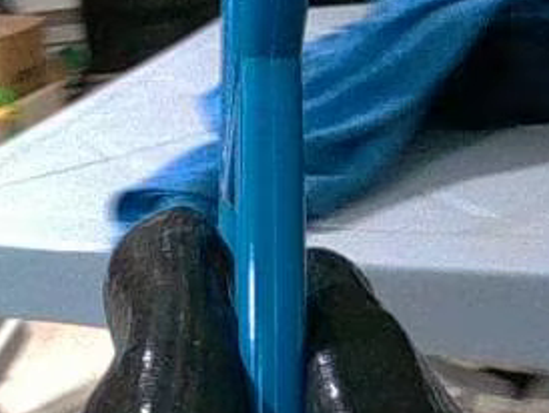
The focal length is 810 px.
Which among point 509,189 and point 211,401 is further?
point 509,189

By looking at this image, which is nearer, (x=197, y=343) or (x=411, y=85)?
(x=197, y=343)

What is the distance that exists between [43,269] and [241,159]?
319mm

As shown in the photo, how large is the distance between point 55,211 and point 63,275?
50mm

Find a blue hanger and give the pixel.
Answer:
(265, 95)

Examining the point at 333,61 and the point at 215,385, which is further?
the point at 333,61

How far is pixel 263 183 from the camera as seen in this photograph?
7.9 cm

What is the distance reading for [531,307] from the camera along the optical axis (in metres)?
0.352

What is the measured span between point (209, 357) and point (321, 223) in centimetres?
32.8

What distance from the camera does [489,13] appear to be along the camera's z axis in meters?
0.448

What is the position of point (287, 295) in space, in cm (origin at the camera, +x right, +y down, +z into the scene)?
(0.1, 0.8, 7.4)

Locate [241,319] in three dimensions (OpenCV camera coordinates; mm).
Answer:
(-3, 10, 74)

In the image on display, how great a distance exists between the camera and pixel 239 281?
7.6 centimetres

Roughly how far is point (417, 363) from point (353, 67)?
366 mm

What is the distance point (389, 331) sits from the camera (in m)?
0.076

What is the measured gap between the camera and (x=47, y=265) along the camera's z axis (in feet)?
1.243

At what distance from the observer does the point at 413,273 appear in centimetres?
35.1

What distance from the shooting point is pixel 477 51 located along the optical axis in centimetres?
46.4
